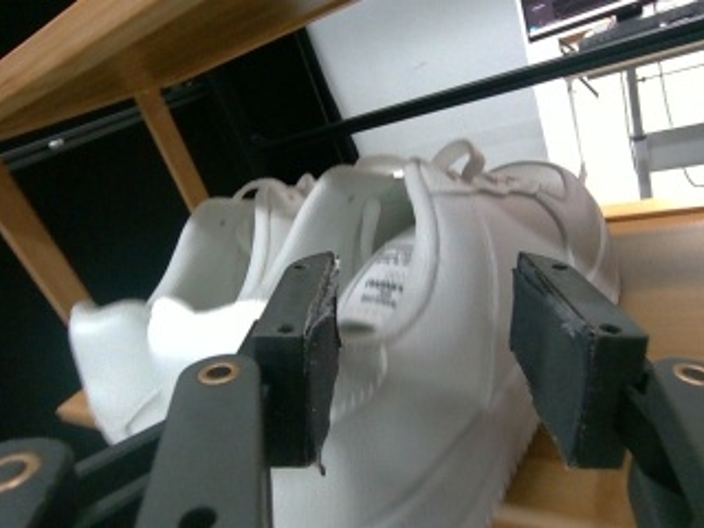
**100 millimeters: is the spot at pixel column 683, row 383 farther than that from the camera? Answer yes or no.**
No.

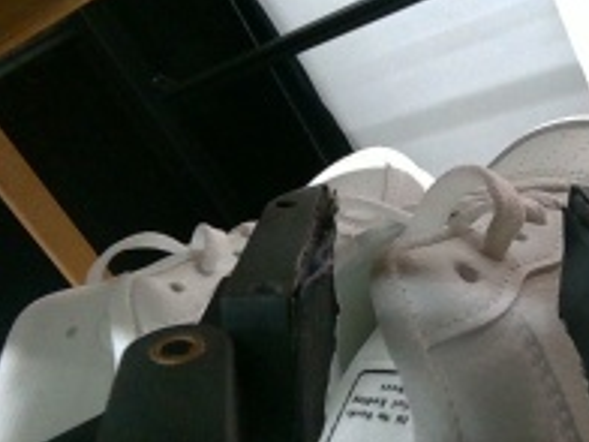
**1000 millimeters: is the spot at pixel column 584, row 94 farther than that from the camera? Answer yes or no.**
Yes.

